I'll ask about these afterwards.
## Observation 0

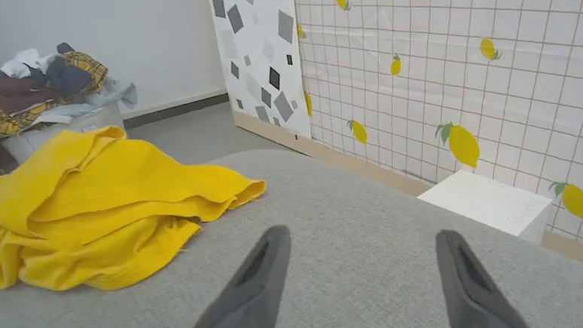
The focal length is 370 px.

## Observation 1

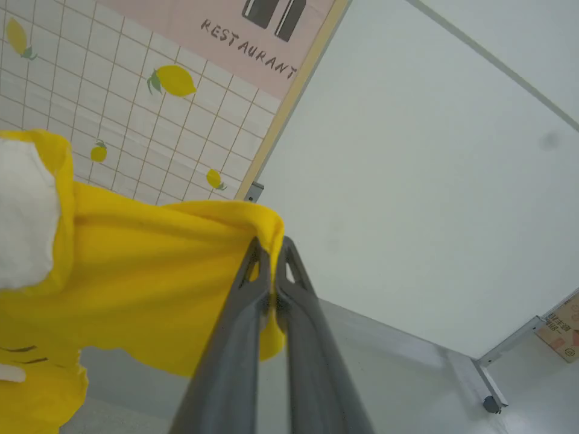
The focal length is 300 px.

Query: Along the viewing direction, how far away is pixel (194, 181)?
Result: 61.0 cm.
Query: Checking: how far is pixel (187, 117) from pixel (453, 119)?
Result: 64.2 cm.
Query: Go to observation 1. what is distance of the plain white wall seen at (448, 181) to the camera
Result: 85.6 cm.
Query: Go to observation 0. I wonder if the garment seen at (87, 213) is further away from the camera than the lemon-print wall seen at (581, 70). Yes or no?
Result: No.
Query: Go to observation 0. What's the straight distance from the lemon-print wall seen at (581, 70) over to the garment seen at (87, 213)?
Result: 73.5 cm.
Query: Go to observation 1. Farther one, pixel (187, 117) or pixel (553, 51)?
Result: Pixel (553, 51).
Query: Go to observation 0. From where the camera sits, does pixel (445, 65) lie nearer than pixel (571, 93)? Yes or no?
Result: No.
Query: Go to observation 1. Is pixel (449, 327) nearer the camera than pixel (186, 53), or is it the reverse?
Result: Pixel (186, 53).
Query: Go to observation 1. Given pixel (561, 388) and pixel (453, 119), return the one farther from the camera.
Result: Pixel (561, 388).
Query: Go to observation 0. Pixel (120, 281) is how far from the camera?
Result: 28.3 cm.
